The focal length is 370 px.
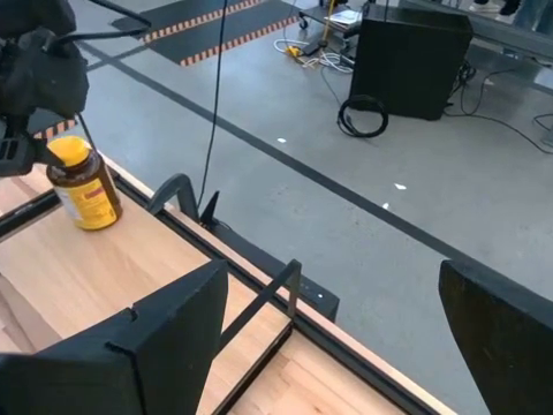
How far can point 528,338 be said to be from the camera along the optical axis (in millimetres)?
68

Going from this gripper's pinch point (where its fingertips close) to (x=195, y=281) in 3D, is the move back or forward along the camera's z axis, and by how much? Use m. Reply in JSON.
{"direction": "back", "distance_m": 0.018}

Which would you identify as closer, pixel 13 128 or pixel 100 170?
pixel 13 128

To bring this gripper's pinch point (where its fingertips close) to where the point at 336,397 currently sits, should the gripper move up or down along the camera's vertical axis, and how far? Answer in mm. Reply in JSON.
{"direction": "down", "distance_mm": 222}

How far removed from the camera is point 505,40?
82.59 inches

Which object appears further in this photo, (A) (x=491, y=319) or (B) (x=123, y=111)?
(B) (x=123, y=111)

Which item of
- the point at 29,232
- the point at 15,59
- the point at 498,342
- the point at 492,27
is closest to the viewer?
the point at 498,342

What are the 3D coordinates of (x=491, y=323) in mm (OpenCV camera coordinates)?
(48, 26, 79)

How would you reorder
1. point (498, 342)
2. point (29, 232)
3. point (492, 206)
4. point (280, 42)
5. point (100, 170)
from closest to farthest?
point (498, 342) < point (100, 170) < point (29, 232) < point (492, 206) < point (280, 42)

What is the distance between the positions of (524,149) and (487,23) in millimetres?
778

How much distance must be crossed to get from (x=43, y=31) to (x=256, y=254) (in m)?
0.699

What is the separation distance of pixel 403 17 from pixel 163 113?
150.3 cm

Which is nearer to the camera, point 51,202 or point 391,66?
point 51,202

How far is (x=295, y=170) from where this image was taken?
6.675 ft

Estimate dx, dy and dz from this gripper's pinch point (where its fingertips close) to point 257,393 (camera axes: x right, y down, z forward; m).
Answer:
(-0.041, 0.216, 0.366)

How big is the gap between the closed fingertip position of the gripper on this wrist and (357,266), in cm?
156.9

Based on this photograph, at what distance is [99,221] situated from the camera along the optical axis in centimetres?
57.1

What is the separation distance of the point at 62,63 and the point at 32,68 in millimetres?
28

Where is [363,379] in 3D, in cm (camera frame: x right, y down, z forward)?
(11.4, 22.5, 48.1)

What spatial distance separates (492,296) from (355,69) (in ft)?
7.467

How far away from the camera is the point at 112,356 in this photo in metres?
0.057

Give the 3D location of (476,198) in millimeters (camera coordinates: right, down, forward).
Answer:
(1053, -46, 1902)

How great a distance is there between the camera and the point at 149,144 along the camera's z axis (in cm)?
215.6

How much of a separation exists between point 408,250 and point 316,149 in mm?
807

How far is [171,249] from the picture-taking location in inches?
22.23

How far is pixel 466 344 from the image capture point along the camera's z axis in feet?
0.294

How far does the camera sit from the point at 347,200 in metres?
1.889
